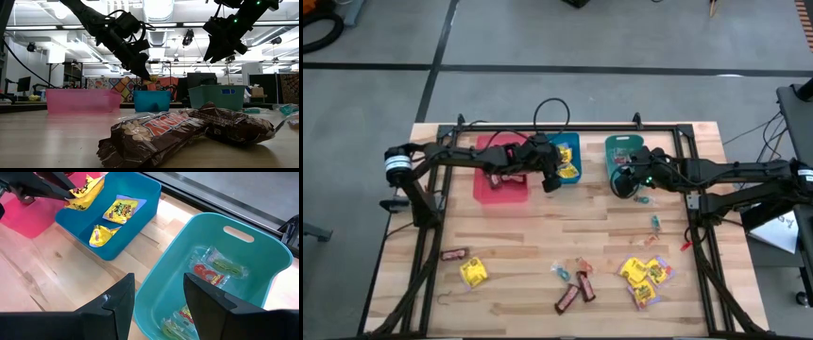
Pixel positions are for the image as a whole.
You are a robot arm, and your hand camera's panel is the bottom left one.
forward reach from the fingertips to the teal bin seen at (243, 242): 14.0 cm
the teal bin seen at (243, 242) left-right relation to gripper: Right
